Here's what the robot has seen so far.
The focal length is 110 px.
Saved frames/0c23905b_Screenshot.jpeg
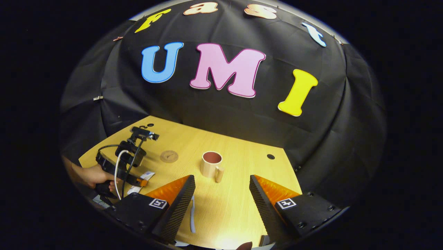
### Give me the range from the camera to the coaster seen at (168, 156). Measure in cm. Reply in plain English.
Roughly 46.0 cm from the viewpoint.

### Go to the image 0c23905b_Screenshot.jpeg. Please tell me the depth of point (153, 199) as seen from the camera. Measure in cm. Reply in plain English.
Somewhere near 6.2 cm.

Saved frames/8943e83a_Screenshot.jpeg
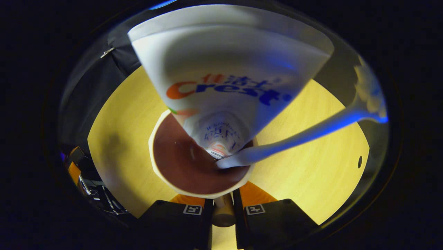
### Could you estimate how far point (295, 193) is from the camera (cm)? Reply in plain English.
That's 14.1 cm.

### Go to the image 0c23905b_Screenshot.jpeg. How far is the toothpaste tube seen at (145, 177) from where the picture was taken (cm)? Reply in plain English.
30.5 cm from the camera.

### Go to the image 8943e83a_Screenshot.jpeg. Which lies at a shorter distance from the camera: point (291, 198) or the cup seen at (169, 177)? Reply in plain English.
It looks like the cup seen at (169, 177) is nearer.

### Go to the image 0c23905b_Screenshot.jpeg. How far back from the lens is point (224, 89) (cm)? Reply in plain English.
54.9 cm or so.

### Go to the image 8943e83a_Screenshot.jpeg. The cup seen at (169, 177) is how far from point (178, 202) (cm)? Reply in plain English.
The distance is about 3.1 cm.

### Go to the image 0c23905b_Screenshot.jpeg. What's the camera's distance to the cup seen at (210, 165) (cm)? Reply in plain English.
It's roughly 36.3 cm from the lens.

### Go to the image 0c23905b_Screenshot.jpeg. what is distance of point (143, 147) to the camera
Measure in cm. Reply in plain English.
47.1 cm or so.

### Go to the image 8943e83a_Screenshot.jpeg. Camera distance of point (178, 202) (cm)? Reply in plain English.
Estimated at 6.7 cm.

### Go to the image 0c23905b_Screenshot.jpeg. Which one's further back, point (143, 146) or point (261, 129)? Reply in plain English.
Farther: point (261, 129)

